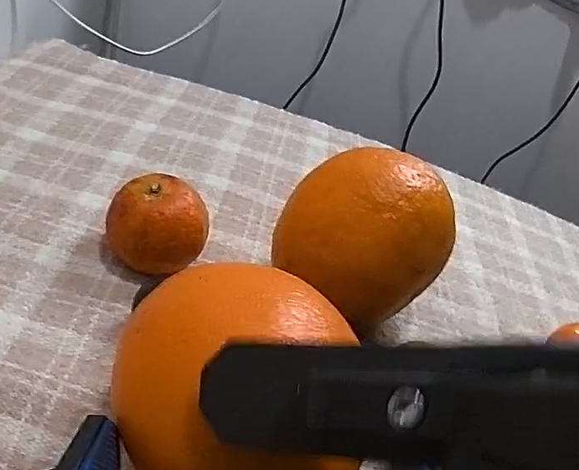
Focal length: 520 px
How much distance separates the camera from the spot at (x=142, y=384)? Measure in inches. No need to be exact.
4

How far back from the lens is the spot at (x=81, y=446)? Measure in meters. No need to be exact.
0.09

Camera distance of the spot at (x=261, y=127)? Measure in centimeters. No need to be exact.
32

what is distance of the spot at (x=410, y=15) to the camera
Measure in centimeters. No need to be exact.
47

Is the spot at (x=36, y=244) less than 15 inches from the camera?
yes

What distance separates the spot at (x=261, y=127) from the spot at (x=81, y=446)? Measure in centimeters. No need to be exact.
25

